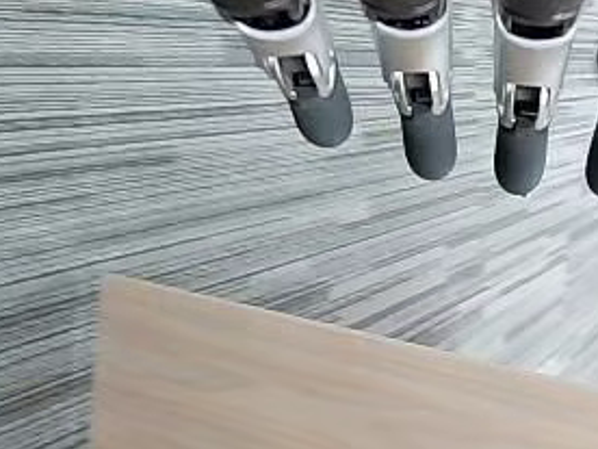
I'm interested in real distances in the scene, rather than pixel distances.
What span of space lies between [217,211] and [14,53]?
26.6 cm

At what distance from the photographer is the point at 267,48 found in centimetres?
15.9

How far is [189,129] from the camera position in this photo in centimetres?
89.6

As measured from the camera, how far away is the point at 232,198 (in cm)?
94.3

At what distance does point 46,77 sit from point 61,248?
16.5cm

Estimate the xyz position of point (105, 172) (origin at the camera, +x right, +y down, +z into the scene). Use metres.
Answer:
(-0.196, -0.048, 0.819)

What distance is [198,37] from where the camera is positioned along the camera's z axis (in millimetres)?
910

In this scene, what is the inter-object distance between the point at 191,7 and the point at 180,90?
9.5cm

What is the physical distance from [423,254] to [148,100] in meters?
0.590

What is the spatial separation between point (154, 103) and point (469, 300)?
2.588ft

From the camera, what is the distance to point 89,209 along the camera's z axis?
2.641 ft

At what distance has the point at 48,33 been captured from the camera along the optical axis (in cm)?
78.4

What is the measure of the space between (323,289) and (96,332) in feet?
1.337

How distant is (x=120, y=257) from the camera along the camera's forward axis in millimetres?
829

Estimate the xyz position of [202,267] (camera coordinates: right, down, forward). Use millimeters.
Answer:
(-115, 57, 908)

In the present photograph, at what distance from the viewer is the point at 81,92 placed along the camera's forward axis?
804mm

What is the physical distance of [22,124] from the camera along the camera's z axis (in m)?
0.761

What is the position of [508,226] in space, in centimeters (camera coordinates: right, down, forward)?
(47.0, -0.4, 151.9)
